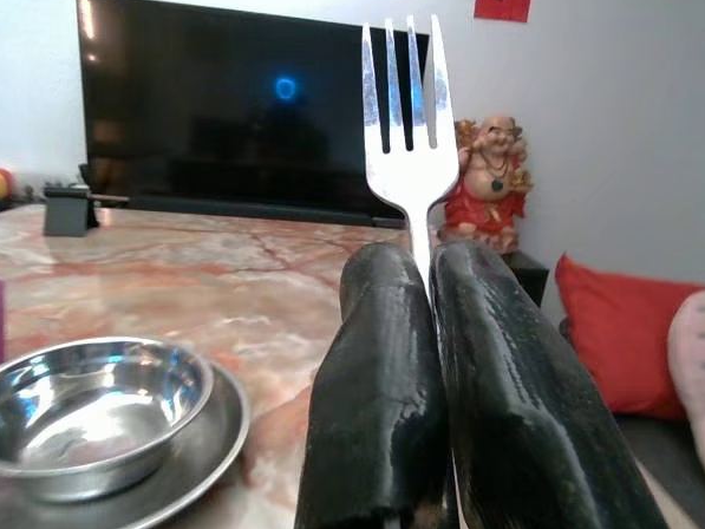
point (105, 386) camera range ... 336 mm
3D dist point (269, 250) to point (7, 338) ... 399 mm
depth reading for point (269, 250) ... 785 mm
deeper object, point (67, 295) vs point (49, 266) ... Point (49, 266)
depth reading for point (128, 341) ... 353 mm
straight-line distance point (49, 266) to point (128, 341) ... 376 mm
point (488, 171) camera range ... 1515 mm
